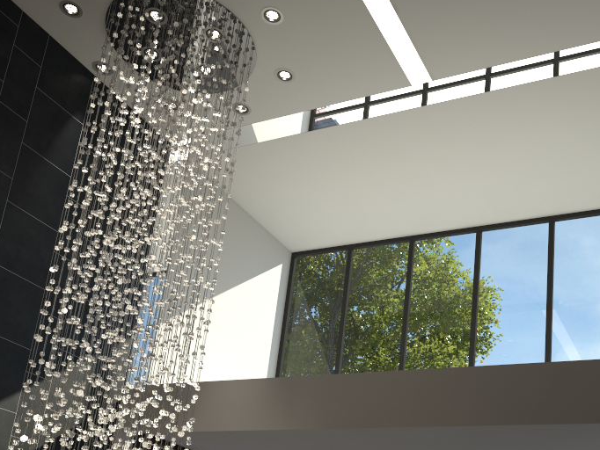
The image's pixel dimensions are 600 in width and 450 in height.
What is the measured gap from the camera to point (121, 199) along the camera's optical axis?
623cm

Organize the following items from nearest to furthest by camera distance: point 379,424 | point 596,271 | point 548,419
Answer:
point 548,419, point 379,424, point 596,271

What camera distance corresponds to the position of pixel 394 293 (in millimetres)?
9446

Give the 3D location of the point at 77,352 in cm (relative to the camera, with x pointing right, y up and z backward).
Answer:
(-202, -115, -694)

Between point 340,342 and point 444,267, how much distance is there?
1.59 m

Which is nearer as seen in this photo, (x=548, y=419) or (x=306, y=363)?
(x=548, y=419)

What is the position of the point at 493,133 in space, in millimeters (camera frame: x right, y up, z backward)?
(1898, 882, -7713)

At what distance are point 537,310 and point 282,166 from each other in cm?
326

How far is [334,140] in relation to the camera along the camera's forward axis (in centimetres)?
818

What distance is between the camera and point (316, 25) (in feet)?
22.4

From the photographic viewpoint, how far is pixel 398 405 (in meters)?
6.12

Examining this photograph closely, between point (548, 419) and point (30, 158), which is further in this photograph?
point (30, 158)

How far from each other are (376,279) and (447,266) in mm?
950

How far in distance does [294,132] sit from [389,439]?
133 inches

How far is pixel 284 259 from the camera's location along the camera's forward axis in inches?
408

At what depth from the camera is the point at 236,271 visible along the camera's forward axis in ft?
30.6

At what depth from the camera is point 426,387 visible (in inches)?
239

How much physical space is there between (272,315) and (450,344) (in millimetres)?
2418

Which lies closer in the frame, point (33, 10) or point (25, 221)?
point (25, 221)

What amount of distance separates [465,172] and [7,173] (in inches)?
178

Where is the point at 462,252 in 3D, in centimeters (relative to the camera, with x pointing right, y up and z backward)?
(197, -33, -925)

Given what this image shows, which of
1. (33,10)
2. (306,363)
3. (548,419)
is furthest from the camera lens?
(306,363)

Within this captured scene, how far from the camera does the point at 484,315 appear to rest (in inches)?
342
